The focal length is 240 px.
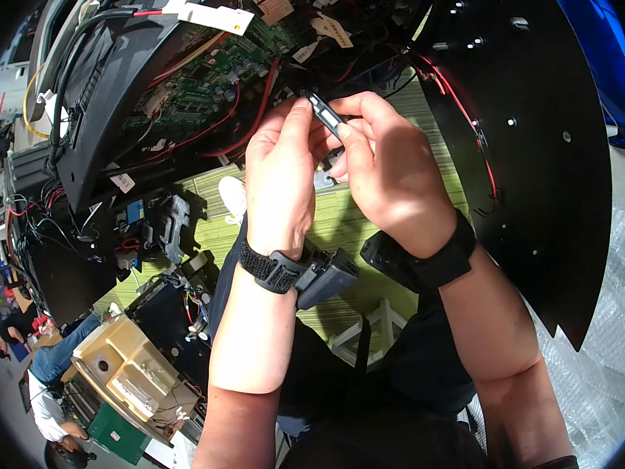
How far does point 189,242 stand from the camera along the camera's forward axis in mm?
823

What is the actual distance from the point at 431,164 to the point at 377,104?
5.5 centimetres

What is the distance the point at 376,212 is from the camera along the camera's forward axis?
154mm

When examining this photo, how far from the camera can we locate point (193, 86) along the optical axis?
145 mm

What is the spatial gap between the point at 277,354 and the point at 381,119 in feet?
0.74

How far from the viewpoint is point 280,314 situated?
0.20 meters

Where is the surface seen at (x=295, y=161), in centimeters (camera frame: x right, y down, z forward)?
(-1.2, -5.2, 16.4)

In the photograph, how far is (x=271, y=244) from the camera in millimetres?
177

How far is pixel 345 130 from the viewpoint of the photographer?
183 millimetres

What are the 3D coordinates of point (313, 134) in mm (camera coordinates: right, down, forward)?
(0, -98, 222)

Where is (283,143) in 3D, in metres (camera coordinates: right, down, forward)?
(-0.021, -0.066, 0.165)

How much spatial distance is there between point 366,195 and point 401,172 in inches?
1.11

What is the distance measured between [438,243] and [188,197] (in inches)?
32.11

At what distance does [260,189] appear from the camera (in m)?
0.17

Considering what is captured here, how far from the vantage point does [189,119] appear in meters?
0.19

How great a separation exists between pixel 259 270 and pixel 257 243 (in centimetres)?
2.1

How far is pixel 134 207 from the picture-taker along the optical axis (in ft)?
1.92
